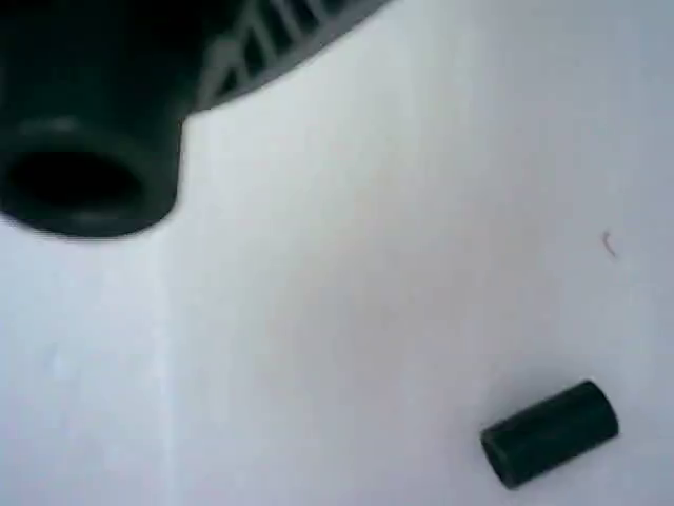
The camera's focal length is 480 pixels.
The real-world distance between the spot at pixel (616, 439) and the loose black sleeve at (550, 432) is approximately 0.043m.
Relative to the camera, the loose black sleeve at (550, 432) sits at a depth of 0.252m.
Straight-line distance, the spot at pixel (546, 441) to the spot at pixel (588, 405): 0.030m.
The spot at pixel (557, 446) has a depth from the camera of 0.250m.
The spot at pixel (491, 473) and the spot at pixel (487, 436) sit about 0.022m from each other.
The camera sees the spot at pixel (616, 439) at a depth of 0.262m.
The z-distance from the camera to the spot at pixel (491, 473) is 0.263m.
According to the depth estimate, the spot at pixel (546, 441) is 0.251m from the camera.
